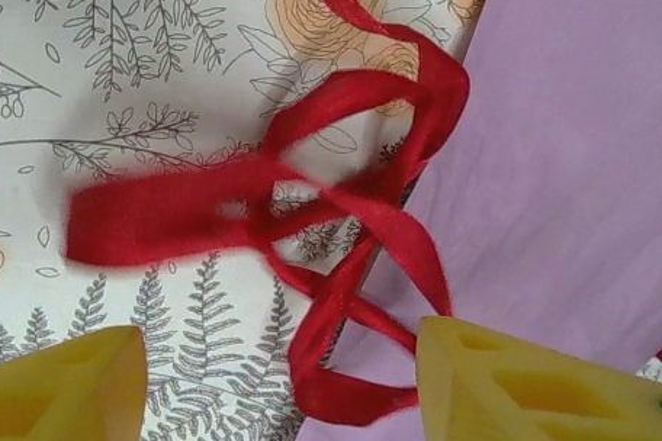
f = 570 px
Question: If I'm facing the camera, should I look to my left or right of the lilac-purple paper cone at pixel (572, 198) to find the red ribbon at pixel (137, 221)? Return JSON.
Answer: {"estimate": "right"}

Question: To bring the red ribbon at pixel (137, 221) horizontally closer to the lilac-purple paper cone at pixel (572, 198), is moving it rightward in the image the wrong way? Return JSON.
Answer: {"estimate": "no"}

